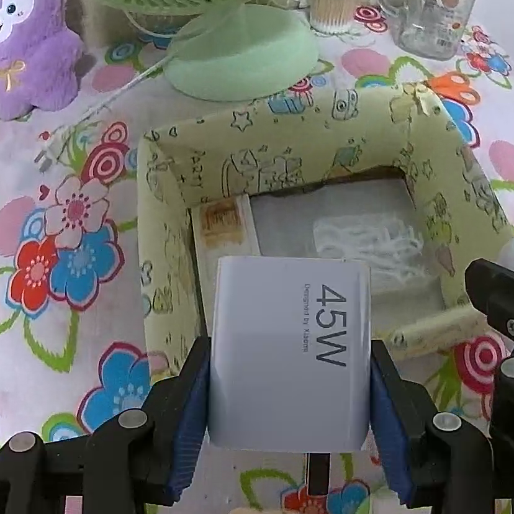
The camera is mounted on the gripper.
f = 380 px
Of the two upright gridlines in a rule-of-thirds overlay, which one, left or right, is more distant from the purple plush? Right.
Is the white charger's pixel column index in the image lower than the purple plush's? No.
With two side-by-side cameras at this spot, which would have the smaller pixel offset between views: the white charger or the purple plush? The purple plush.
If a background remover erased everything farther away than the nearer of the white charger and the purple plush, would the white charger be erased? No.
